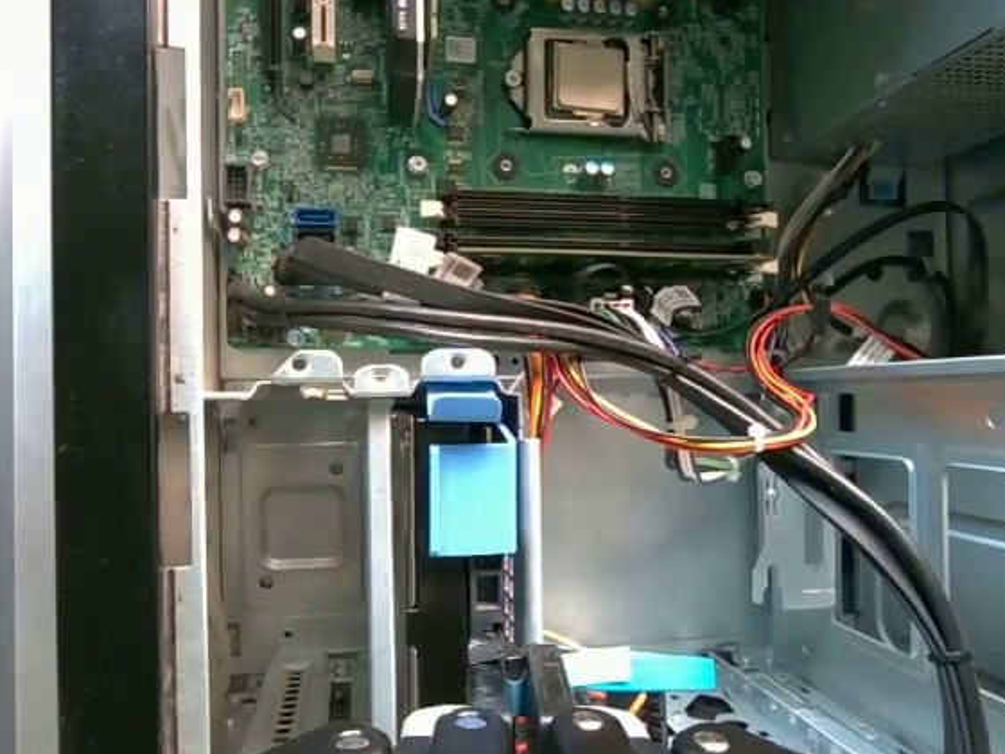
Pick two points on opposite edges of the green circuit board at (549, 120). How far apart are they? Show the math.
Real span ≈ 24.2 cm
Edge pixels: (227, 120), (761, 120)
Span in pixels = 761 - 227 = 534 px
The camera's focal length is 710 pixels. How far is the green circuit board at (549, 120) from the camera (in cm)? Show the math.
Distance from the camera = focal length × real span / span in pixels = 710 × 24.2 / 534 = 32.2 cm
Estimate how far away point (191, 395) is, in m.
0.146
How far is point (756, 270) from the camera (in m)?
0.314
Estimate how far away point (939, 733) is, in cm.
23.8
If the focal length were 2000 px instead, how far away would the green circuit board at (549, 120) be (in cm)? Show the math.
Distance from the camera = focal length × real span / span in pixels = 2000 × 24.2 / 534 = 90.6 cm
